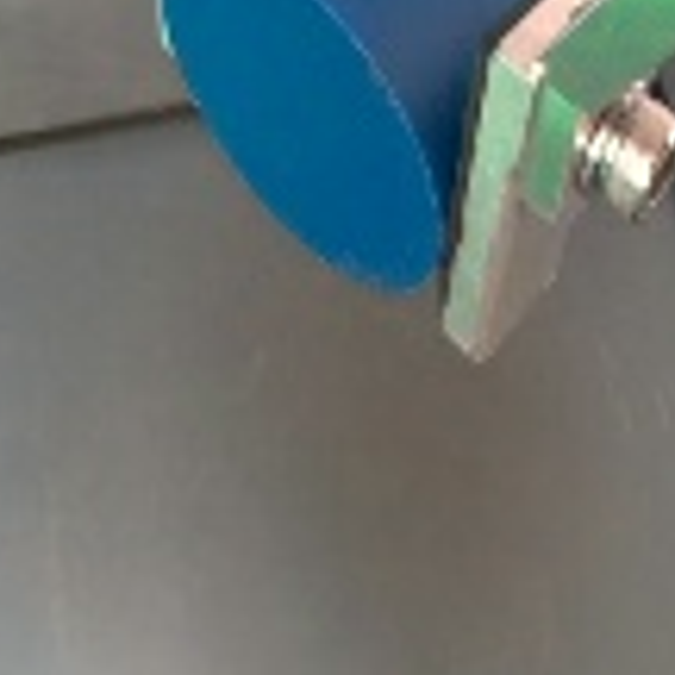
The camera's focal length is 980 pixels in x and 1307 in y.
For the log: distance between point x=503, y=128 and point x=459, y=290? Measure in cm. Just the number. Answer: 2.3
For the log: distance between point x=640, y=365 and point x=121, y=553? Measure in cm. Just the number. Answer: 18.4
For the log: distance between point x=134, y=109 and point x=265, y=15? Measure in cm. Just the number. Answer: 25.6
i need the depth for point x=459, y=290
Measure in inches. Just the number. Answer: 5.1
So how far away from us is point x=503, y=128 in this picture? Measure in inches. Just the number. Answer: 4.4
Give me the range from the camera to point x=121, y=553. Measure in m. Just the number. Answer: 0.308
